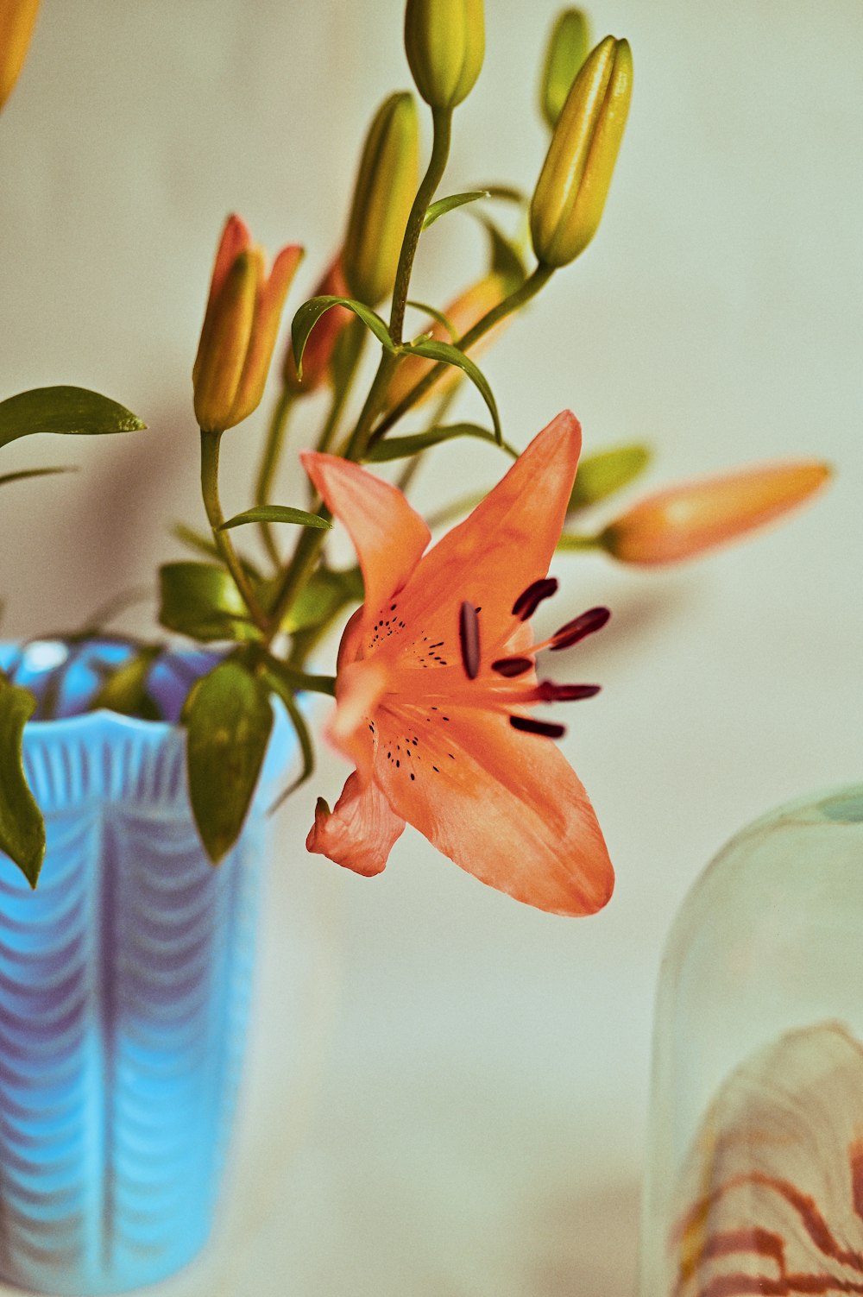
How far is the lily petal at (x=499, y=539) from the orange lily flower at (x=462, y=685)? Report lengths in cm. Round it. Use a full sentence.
From the lily petal at (x=499, y=539) to the orange lily flower at (x=462, y=685) it is 4 centimetres.
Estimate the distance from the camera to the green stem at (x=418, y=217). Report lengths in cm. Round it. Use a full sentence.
The estimated depth of the green stem at (x=418, y=217) from the camera is 48 centimetres.
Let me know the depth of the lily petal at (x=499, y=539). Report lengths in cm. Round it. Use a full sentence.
The lily petal at (x=499, y=539) sits 49 centimetres from the camera.
